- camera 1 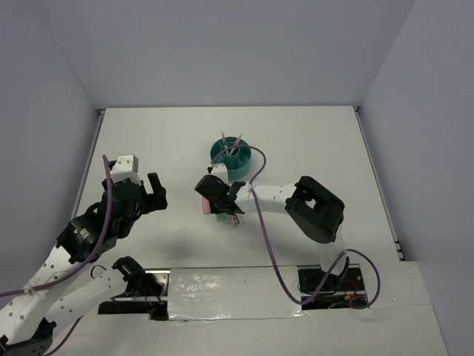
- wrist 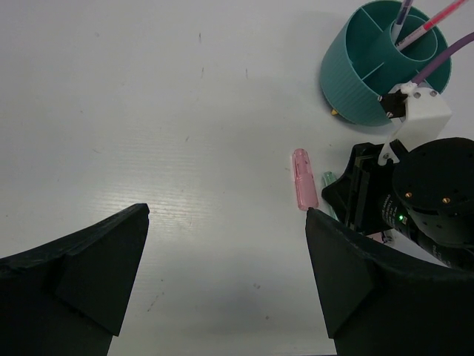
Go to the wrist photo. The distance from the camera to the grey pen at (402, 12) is 12.6 inches.
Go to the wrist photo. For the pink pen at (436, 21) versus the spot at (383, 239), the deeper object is the spot at (383, 239).
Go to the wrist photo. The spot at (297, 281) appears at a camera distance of 14.8 inches.
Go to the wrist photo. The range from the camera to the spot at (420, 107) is 10.3 inches.
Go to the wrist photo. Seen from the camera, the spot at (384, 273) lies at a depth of 2.7 inches.
